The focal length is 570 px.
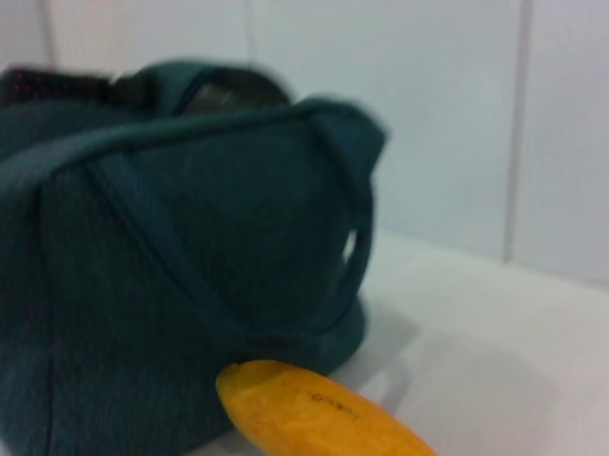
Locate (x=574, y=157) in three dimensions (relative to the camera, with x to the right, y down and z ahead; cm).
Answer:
(20.3, -5.6, 44.8)

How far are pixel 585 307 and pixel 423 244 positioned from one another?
0.587 feet

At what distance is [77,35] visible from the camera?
103.4 cm

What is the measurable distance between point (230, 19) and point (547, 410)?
1.850 ft

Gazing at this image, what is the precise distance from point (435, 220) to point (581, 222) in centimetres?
14.0

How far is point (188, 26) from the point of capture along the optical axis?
77.5 centimetres

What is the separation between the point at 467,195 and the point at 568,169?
95 millimetres

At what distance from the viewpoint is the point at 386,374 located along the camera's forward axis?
1.295 ft

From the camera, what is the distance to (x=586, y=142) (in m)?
0.438

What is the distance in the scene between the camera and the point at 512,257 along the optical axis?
51.1 cm

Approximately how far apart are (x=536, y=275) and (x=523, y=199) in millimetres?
68

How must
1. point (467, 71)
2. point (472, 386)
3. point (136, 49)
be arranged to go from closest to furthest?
point (472, 386) < point (467, 71) < point (136, 49)

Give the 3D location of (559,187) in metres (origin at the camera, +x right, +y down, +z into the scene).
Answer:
(0.198, -0.034, 0.462)

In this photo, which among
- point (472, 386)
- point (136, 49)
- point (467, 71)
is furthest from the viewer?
point (136, 49)

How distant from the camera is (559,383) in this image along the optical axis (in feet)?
1.221

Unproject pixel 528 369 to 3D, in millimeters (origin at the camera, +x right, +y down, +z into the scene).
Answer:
(146, 93, 389)

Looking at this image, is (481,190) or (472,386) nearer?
(472,386)

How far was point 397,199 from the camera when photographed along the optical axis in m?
0.591

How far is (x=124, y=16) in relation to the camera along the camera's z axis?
894 millimetres

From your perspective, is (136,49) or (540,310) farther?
(136,49)

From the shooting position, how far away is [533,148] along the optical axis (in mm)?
467

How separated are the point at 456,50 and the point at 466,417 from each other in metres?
0.301
